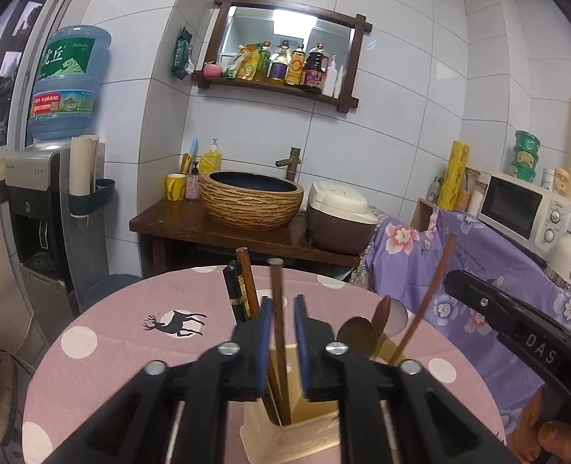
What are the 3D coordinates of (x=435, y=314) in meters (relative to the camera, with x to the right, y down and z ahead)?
(0.607, 0.327, 0.792)

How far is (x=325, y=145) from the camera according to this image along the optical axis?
42.69 inches

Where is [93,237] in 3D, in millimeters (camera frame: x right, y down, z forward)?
(-700, 12, 673)

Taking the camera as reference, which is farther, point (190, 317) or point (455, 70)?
point (455, 70)

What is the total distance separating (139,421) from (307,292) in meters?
0.501

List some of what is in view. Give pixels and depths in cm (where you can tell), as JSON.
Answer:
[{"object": "pink dotted tablecloth", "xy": [117, 355], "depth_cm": 25.3}, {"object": "cream utensil holder", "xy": [294, 437]}]

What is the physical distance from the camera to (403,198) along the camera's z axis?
3.940 feet

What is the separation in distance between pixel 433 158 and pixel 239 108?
1.058 meters

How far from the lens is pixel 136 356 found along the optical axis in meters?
0.265

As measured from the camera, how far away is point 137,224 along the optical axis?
0.684 m

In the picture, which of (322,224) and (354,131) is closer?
(322,224)

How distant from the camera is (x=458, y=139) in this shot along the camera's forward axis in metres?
1.074

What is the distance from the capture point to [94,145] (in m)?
0.473

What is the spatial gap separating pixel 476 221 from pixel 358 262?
58.0 centimetres

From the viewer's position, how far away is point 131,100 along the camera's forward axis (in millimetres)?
591

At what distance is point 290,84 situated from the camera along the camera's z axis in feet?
2.944

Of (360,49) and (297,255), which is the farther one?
(360,49)

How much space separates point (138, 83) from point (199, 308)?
73.4 cm
